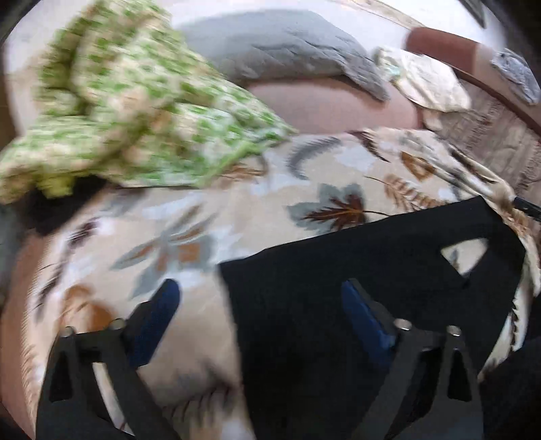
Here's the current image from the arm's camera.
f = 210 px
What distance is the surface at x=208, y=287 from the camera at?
The camera is 17 centimetres from the surface at x=208, y=287.
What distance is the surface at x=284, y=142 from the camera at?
The camera is 45 centimetres from the surface at x=284, y=142.
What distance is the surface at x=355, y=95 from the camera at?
The camera is 48 centimetres from the surface at x=355, y=95.
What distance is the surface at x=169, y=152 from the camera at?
The camera is 34 centimetres from the surface at x=169, y=152.
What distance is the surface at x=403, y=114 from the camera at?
The camera is 53 centimetres from the surface at x=403, y=114.
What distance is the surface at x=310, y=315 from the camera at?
The camera is 16 centimetres from the surface at x=310, y=315.
